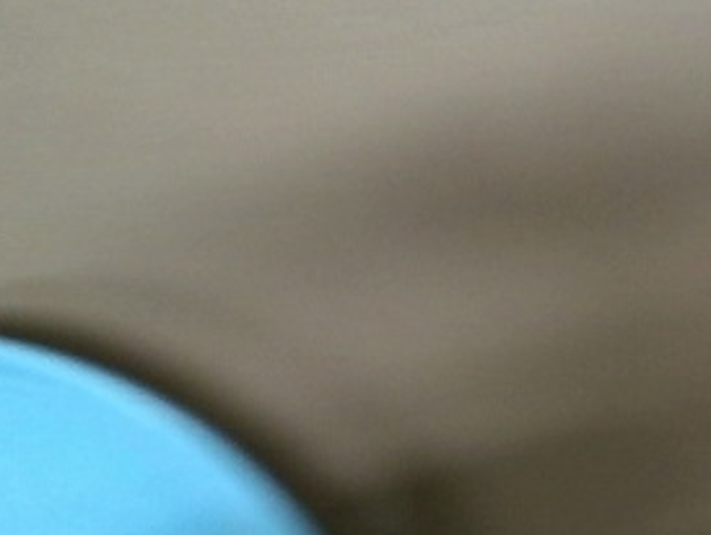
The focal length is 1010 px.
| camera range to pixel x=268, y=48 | 22.4cm |
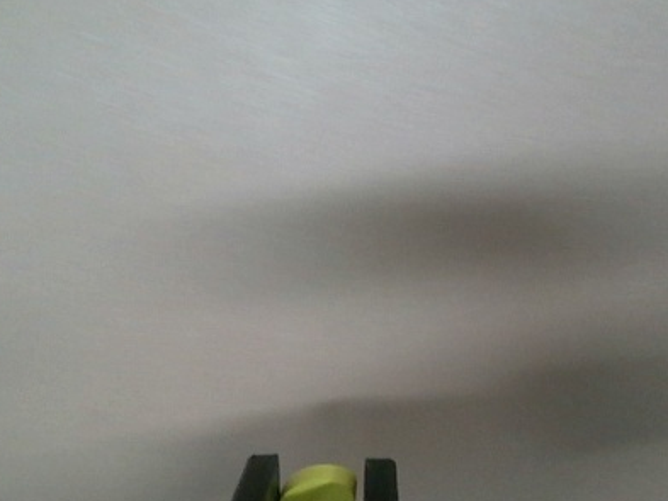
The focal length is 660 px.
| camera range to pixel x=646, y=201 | 18.6cm |
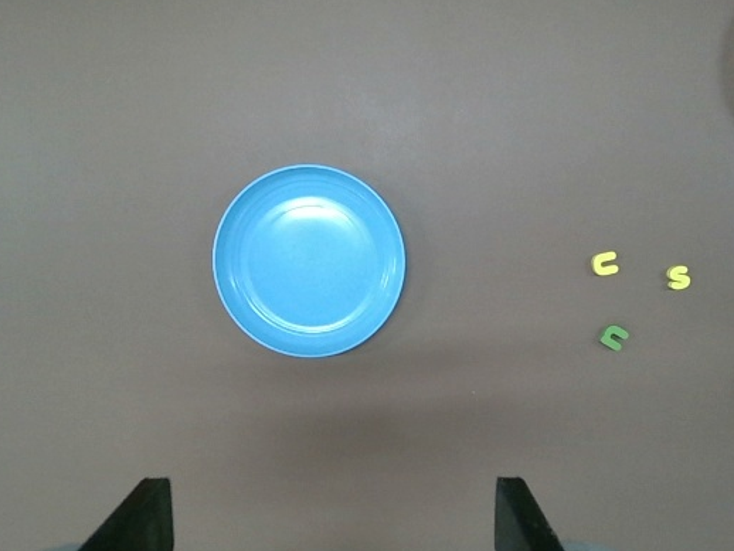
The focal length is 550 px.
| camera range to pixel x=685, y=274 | 56.7cm |
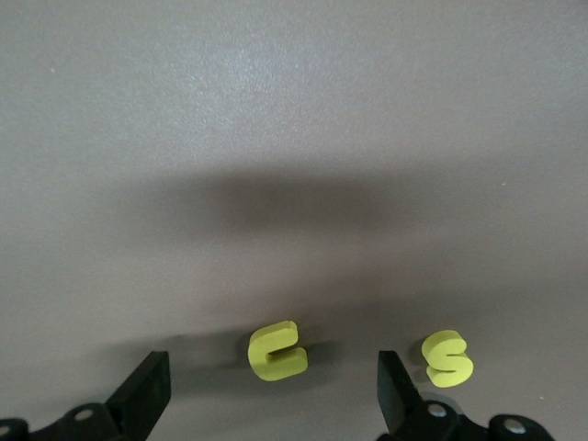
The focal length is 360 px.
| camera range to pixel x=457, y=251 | 15.7cm |
